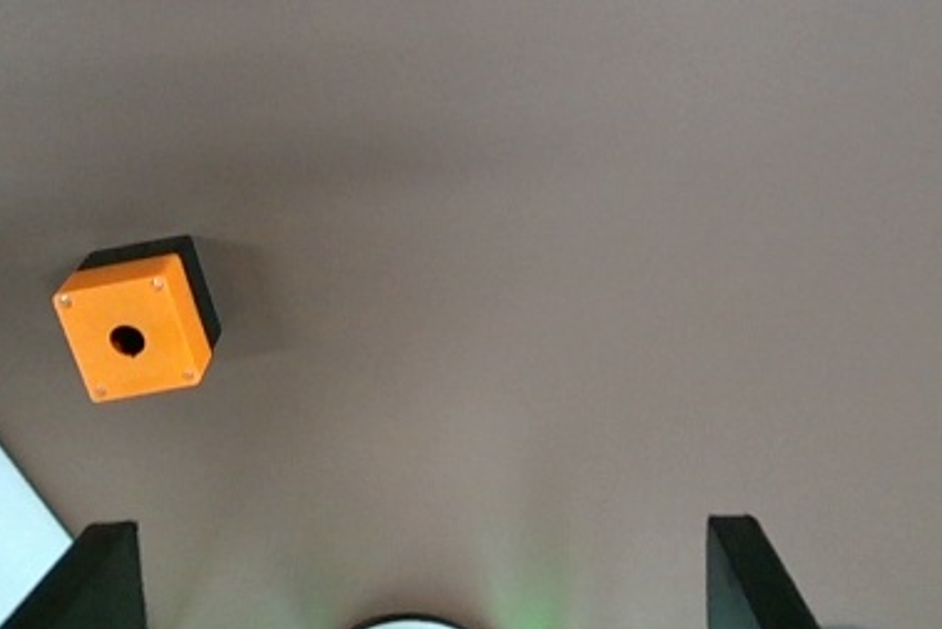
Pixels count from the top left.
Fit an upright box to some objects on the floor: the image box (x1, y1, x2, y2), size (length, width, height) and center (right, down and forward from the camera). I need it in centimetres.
1. orange box: [52, 239, 221, 403]; [8.6, 8.3, 6.3]; [-20.7, -0.4, 63.0] cm

